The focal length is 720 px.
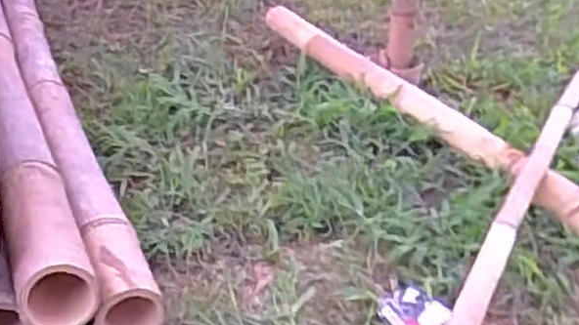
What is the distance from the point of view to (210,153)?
124.5 cm

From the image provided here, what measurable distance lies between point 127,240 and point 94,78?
0.72 metres

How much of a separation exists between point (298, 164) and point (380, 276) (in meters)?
0.28

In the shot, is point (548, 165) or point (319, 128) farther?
point (319, 128)

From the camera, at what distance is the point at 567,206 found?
107.3 centimetres

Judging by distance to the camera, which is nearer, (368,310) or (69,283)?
(69,283)

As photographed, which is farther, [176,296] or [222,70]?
[222,70]

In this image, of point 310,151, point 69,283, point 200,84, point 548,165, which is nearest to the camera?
point 69,283

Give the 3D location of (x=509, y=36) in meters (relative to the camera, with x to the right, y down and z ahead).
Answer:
(0.565, -0.329, 1.936)

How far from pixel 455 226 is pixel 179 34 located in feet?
3.20

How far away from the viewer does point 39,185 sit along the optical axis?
83.7 centimetres

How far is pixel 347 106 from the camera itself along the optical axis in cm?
127.9

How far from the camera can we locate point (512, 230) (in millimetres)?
950

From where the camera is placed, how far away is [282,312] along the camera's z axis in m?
0.86

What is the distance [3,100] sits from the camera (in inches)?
41.37

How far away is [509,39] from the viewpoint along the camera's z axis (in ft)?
6.31

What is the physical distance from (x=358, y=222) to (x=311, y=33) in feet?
2.28

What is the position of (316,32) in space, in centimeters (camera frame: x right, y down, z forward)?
(5.9, -29.2, 161.9)

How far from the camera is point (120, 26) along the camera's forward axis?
1.84m

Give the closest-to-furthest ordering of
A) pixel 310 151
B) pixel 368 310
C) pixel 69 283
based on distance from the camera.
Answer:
pixel 69 283 → pixel 368 310 → pixel 310 151

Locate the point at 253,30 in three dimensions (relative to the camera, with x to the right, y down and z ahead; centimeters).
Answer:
(-8.8, -32.7, 177.1)

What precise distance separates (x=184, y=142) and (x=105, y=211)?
1.306 ft

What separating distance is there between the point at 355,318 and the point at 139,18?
4.171 ft
